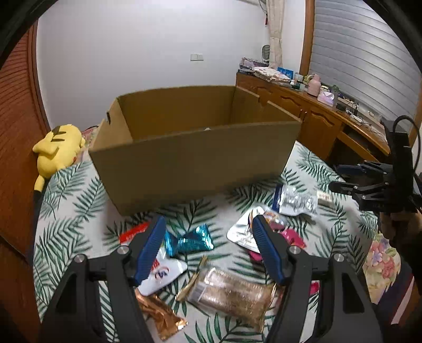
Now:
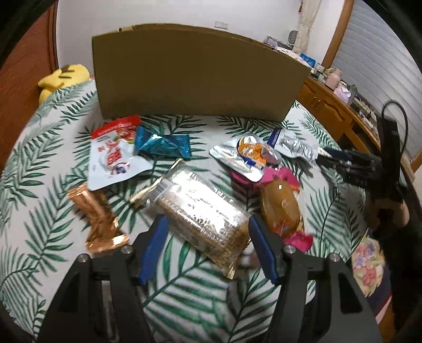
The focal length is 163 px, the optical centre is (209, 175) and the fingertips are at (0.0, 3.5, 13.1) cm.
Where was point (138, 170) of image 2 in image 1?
[177, 272]
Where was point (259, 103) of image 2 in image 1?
[258, 170]
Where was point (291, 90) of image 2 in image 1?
[285, 146]
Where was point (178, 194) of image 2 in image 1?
[213, 291]
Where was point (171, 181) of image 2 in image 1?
[206, 283]
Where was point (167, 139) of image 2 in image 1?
[191, 239]
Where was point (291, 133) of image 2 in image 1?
[292, 190]
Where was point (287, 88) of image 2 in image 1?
[281, 146]
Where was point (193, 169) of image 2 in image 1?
[218, 259]
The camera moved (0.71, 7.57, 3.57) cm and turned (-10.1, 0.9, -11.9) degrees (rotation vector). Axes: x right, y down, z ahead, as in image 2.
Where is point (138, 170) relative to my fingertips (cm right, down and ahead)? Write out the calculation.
In image 1: (177, 272)
Lens distortion: too large to triangulate
Depth ≈ 14.0 cm
Right of the camera ≈ -6.6 cm
Down from the camera ≈ -0.4 cm
From the fingertips = (right, down, depth) - fingertips = (-6.6, -0.4, 14.0) - (0.0, 3.5, 13.1) = (-6.6, -3.9, 0.9) cm
Between the fingers? no
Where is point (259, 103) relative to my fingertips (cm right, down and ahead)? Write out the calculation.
In image 1: (258, 170)
Lens distortion: too large to triangulate
Depth ≈ 23.1 cm
Right of the camera ≈ 7.8 cm
Down from the camera ≈ -11.3 cm
From the fingertips = (right, down, depth) - fingertips = (7.8, -11.3, 23.1) - (0.0, 3.5, 13.1) = (7.8, -14.8, 10.0) cm
Between the fingers? no
